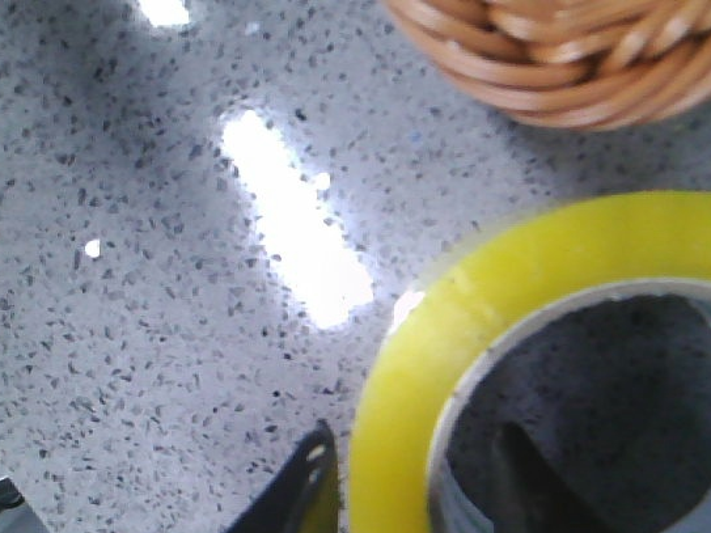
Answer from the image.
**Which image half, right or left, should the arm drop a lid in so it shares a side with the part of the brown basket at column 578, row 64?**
right

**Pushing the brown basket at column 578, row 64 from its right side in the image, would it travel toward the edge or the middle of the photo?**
the middle

